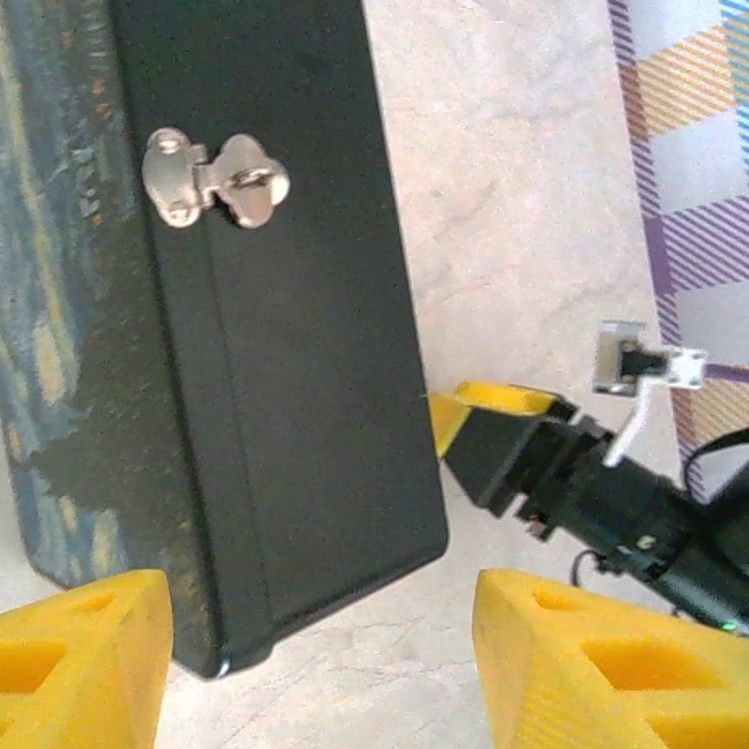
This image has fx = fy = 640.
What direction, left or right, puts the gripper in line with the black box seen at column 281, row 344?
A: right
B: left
B: left
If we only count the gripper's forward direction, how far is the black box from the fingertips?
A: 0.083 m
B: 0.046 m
A: 0.083 m
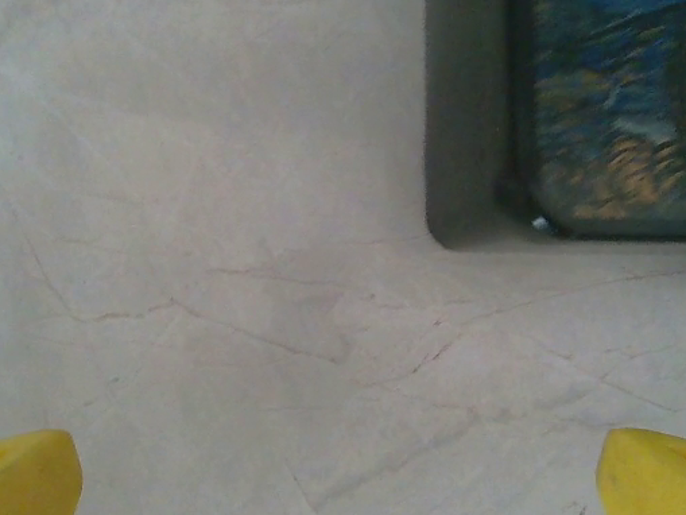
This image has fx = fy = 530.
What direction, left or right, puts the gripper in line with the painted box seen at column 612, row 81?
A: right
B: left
A: right
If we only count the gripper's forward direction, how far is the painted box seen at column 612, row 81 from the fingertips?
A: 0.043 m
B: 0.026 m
A: 0.043 m
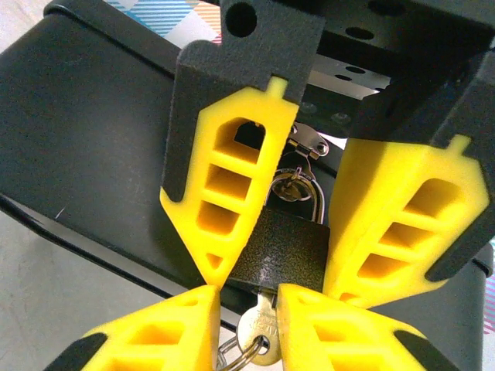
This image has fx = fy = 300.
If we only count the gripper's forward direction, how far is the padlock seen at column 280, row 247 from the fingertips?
0.009 m.
